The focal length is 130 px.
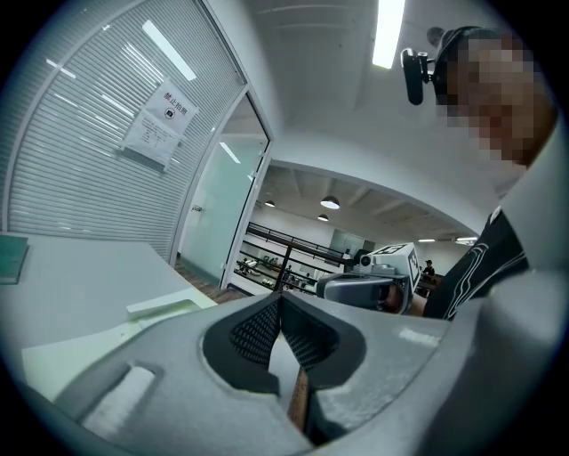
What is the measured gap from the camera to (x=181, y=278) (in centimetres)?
50.6

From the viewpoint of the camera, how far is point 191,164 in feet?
2.84

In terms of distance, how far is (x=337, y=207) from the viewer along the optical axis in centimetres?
345.6

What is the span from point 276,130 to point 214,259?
2230 mm

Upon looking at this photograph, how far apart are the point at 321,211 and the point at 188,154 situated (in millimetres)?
4446

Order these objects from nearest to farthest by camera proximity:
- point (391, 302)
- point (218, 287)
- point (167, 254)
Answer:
point (391, 302), point (167, 254), point (218, 287)

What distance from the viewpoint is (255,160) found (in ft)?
6.19

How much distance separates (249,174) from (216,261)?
1.40m

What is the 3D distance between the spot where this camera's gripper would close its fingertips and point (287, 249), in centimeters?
179.6

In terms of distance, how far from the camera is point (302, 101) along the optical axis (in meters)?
2.07

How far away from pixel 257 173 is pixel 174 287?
1.77m

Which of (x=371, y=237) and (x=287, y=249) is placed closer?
(x=287, y=249)

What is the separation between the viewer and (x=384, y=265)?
171 mm

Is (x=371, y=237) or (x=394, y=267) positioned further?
(x=371, y=237)

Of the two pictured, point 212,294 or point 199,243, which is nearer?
point 212,294

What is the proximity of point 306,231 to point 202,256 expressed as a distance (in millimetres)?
3624

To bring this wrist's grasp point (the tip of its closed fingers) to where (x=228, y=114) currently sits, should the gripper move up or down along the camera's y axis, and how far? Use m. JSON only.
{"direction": "up", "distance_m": 1.063}

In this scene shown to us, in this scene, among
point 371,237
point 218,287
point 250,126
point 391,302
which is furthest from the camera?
point 371,237

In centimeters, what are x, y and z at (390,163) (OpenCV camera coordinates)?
(171.0, -99.6, 168.2)

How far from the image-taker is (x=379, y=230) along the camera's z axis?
4.50m

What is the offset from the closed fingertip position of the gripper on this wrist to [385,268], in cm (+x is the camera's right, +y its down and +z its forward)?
(14.4, 1.0, 5.6)

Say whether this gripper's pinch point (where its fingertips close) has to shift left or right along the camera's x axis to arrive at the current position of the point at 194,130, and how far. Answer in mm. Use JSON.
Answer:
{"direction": "left", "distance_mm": 666}

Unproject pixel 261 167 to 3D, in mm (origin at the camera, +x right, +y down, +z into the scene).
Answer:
(-315, -864, 1888)

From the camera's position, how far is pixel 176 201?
84.8 cm

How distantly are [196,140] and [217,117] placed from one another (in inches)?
11.94

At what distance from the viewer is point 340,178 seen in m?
1.96

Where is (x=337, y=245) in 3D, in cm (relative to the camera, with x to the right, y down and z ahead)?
(199.1, 70.9, 469.4)
